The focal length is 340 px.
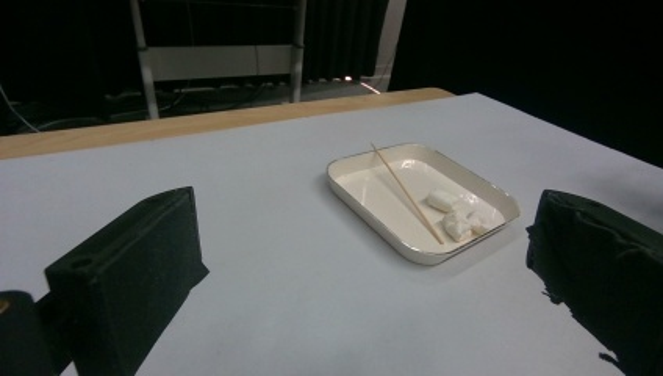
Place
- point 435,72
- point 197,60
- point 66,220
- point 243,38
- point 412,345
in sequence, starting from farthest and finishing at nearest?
point 243,38 > point 197,60 > point 435,72 > point 66,220 > point 412,345

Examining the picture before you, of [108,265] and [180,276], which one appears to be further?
[180,276]

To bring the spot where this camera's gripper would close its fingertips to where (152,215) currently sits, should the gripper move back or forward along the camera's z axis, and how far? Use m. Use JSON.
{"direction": "back", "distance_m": 0.042}

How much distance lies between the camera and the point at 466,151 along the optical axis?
1.480 feet

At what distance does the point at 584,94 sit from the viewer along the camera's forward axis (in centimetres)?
74.6

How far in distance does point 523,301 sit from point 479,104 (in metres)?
0.464

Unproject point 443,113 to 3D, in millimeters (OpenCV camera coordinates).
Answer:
(187, -122, 557)

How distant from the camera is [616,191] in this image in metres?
0.415

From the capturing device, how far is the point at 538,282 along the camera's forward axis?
26.7 centimetres

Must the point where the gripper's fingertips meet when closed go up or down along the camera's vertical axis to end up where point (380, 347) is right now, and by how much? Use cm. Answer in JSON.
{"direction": "down", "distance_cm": 9.0}

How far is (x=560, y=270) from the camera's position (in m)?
0.076

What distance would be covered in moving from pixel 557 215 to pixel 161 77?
1.823 meters

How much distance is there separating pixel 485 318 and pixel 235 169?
0.255 meters

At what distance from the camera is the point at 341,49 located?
2.404 metres

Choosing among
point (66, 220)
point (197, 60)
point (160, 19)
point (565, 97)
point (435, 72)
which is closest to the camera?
point (66, 220)

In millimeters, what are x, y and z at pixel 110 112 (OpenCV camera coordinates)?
(-1090, -374, 1667)

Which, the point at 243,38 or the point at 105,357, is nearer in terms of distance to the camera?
the point at 105,357

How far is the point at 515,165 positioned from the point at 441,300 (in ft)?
0.900

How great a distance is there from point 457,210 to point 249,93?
6.493 feet

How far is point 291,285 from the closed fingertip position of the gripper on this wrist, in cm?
14.1

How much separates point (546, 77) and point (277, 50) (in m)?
1.369

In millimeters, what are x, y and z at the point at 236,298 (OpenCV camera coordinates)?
(-60, 72, 220)

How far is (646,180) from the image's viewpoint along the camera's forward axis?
0.452m

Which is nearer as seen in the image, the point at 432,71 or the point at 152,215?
the point at 152,215

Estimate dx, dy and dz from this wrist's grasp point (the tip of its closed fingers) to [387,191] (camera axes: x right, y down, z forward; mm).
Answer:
(47, -2, 230)

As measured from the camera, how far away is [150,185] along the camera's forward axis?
30.4 cm

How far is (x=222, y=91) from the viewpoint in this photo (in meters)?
2.071
